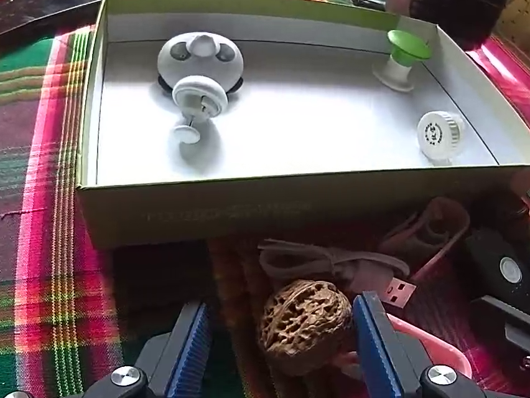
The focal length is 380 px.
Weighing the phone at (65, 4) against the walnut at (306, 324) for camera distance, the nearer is the walnut.
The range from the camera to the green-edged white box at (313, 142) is 18.9 cm.
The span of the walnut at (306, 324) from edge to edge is 2.9 cm.
